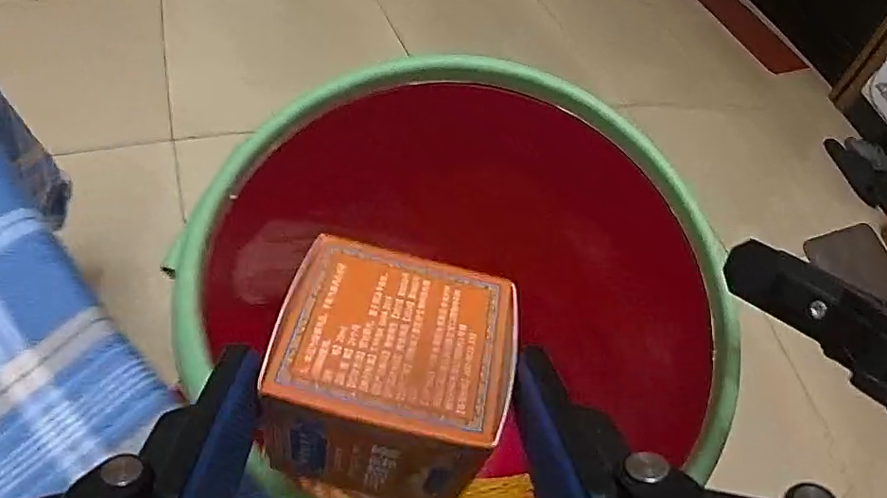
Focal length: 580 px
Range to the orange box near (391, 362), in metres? 0.113 metres
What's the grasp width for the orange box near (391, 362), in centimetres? 4.9 centimetres
